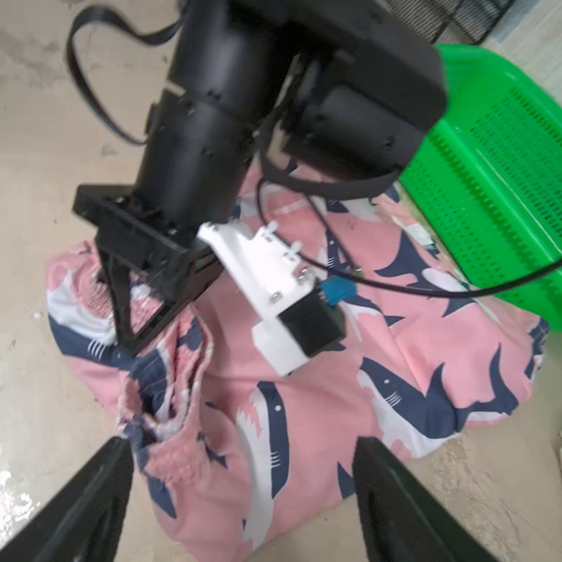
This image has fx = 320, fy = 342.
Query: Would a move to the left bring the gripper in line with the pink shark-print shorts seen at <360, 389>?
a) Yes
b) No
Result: b)
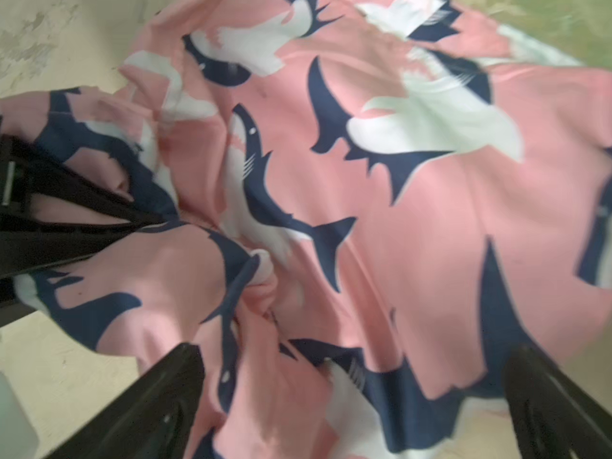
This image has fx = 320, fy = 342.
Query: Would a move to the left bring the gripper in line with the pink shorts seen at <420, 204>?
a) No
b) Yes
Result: a)
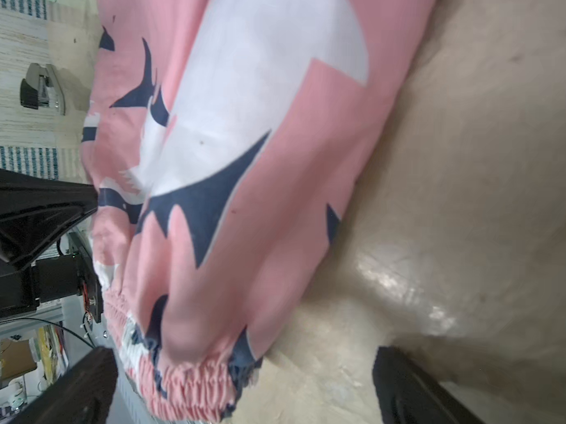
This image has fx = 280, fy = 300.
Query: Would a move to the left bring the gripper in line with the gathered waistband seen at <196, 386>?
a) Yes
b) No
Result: a)
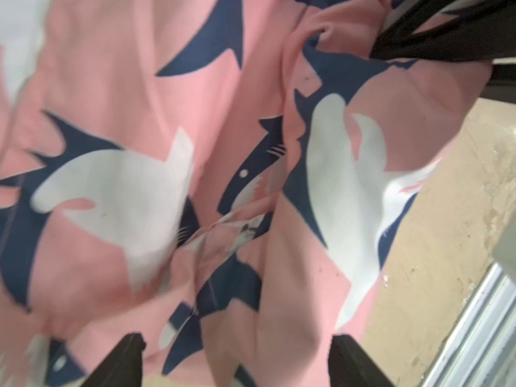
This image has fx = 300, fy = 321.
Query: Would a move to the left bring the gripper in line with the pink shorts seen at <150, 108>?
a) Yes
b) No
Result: a)
